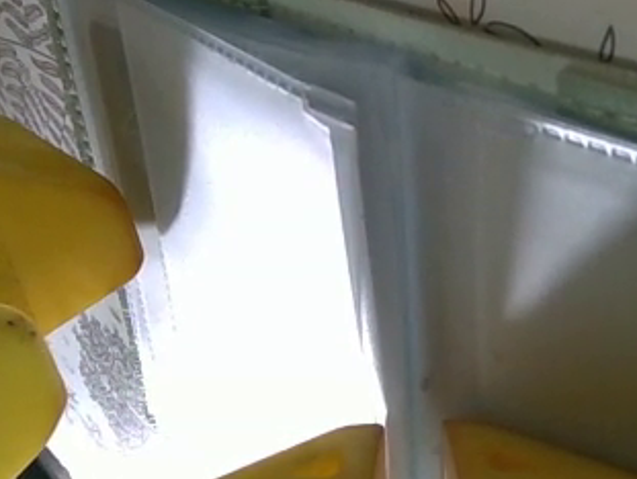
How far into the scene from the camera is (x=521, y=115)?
0.069m

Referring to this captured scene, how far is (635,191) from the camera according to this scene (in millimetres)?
64

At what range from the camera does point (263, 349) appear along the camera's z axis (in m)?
0.134

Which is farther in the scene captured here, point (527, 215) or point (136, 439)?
point (136, 439)

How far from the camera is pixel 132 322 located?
0.622 ft

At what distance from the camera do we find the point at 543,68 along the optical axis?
0.068 metres

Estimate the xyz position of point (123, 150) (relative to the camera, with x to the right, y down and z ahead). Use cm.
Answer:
(-3.5, -1.6, 14.9)

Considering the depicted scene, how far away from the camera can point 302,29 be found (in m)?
0.094

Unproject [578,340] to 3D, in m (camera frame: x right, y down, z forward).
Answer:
(0.025, 0.010, 0.076)

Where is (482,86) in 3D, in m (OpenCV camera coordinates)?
(0.015, -0.014, 0.073)

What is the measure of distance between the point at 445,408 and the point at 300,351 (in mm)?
31

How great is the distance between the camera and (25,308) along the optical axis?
13.2 cm

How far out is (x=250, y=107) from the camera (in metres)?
0.104

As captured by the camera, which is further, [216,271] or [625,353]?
[216,271]

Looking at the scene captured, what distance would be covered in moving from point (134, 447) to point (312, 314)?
0.460 ft

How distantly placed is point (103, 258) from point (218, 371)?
3.7 centimetres

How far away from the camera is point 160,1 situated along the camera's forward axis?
0.115 meters

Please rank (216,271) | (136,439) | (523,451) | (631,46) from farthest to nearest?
(136,439) → (216,271) → (523,451) → (631,46)

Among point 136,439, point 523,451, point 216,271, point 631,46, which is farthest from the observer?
point 136,439

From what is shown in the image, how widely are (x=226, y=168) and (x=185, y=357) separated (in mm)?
62

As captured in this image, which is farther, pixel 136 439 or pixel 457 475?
pixel 136 439
